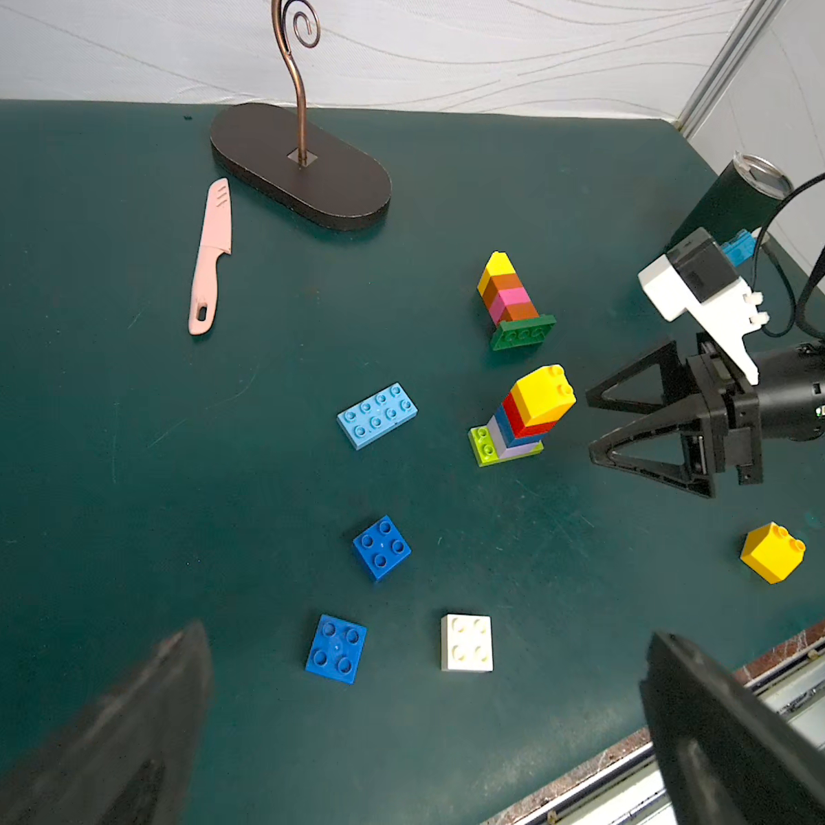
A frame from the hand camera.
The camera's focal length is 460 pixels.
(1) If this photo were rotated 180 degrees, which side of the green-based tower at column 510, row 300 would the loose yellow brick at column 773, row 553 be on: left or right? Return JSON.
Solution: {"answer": "left"}
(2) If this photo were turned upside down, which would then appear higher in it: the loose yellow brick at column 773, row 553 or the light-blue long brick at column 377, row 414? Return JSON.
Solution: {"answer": "the loose yellow brick"}
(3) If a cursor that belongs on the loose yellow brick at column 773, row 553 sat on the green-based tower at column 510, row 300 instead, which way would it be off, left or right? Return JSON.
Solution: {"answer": "left"}
